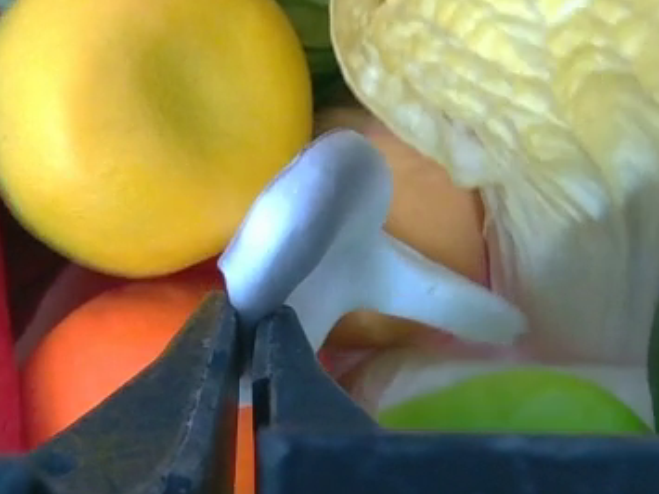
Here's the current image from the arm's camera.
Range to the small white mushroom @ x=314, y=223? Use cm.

13.5 centimetres

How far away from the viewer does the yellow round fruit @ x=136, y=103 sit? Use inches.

5.9 inches

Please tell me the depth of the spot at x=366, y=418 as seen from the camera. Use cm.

9.1 centimetres

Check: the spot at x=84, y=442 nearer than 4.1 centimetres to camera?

no

